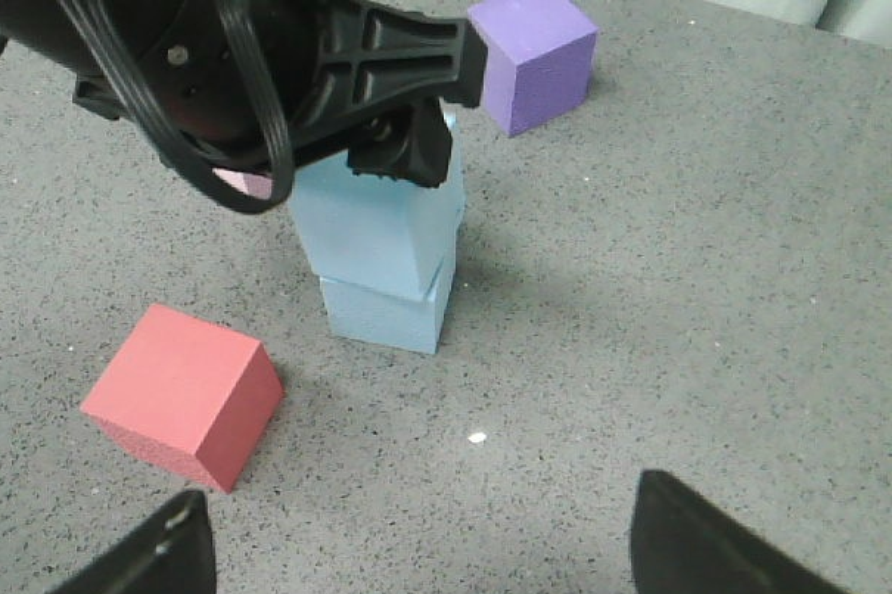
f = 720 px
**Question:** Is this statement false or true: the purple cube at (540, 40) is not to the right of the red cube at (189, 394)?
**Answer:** False

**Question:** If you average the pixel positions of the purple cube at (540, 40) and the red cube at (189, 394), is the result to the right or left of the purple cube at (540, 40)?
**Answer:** Left

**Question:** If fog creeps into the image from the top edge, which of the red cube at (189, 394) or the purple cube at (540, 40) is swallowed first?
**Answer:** The purple cube

